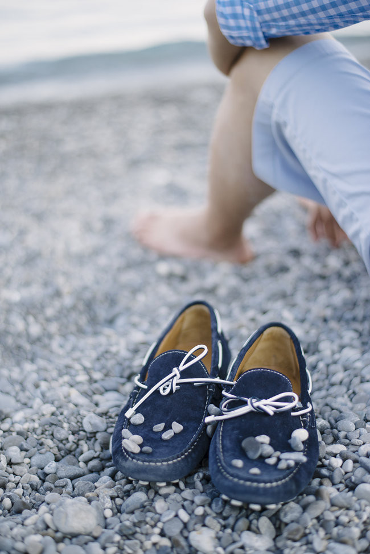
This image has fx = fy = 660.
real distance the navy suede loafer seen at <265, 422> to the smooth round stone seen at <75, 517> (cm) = 20.5
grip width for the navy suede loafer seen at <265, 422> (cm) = 10.8
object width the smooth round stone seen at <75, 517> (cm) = 4.3
